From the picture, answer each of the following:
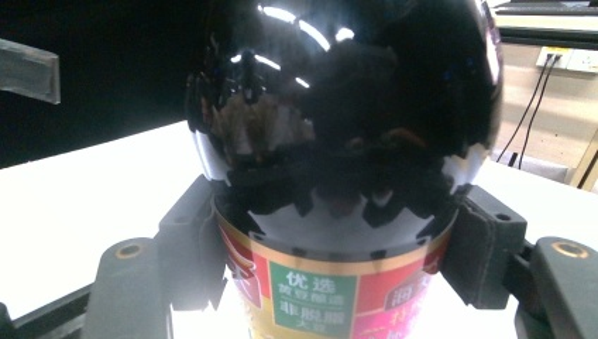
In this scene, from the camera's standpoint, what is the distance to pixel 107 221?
26.9 cm

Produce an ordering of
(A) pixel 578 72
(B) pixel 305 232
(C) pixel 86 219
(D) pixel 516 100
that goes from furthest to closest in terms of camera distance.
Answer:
(D) pixel 516 100 → (A) pixel 578 72 → (C) pixel 86 219 → (B) pixel 305 232

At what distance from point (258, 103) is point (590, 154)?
1.451 metres

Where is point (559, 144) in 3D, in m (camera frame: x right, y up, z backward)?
(0.952, 0.089, -1.110)

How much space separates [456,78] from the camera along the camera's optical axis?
0.159 feet

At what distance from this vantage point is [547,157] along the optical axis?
114.7 cm

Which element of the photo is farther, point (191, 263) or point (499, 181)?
point (499, 181)

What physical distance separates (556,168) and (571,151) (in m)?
0.078

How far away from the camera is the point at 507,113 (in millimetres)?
1149

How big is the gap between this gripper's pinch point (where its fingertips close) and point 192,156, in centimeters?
29.2

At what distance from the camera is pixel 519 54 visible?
106.7cm

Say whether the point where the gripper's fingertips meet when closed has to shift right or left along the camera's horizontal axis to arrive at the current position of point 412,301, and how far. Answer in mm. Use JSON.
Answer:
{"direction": "right", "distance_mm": 19}

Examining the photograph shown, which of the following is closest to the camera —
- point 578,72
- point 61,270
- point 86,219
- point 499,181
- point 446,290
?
point 446,290

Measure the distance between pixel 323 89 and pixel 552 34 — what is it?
1.109m

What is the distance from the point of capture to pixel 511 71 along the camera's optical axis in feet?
3.602

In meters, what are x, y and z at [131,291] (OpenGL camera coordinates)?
(-0.029, -0.021, -0.053)

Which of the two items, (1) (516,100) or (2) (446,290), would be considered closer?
(2) (446,290)

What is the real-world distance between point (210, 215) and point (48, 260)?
0.233 meters

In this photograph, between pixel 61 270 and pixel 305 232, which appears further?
pixel 61 270

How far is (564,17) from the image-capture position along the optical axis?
0.876 meters

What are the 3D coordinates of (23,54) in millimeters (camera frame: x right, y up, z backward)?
(-133, 55, -147)

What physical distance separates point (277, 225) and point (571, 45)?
1.081 meters

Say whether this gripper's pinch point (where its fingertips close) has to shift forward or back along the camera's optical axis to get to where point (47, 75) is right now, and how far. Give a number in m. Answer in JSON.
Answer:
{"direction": "forward", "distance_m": 0.038}

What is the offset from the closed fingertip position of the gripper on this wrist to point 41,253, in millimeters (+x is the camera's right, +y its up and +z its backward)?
(-208, -59, -124)

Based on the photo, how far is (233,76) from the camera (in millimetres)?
51

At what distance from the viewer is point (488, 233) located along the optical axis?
0.237ft

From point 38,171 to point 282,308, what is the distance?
1.319 feet
